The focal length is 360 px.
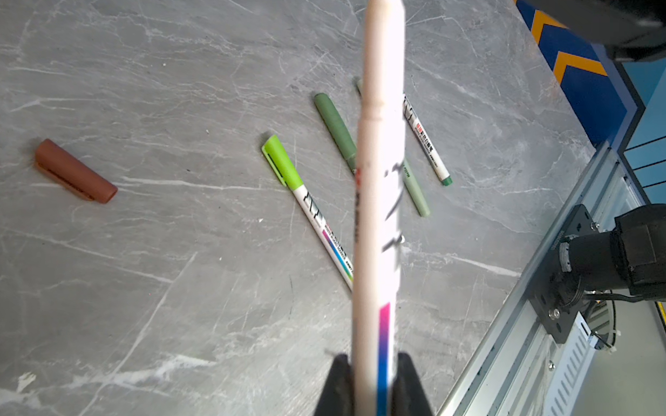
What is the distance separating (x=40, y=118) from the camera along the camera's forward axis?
222 mm

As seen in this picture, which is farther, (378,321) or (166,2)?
(166,2)

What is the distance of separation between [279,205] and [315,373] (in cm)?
11.3

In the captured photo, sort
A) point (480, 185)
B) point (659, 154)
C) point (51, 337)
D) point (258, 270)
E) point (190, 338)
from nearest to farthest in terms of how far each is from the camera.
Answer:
point (51, 337), point (190, 338), point (258, 270), point (480, 185), point (659, 154)

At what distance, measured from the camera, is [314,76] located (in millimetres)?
321

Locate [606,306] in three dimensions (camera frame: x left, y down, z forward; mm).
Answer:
(-370, 123, 465)

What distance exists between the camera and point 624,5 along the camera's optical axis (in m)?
0.070

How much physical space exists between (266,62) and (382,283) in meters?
0.264

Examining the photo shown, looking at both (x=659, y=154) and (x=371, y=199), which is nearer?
(x=371, y=199)

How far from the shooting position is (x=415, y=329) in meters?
0.314

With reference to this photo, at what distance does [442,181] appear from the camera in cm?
36.6

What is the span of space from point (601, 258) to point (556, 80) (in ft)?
1.056

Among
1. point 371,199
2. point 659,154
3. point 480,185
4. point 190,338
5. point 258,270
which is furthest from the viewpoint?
point 659,154

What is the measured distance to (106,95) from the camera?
0.240m

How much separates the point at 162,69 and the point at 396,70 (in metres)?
0.235

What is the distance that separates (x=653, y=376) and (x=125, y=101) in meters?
0.694

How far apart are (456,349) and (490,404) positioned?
0.190 ft

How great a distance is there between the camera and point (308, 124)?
0.307m

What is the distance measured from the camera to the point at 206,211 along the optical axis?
0.254m

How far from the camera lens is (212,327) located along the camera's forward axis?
0.242 metres

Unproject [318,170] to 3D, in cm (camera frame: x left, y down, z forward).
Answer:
(1.1, -3.0, 30.2)

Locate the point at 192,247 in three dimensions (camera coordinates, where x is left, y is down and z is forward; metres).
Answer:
(0.087, 0.022, 0.246)
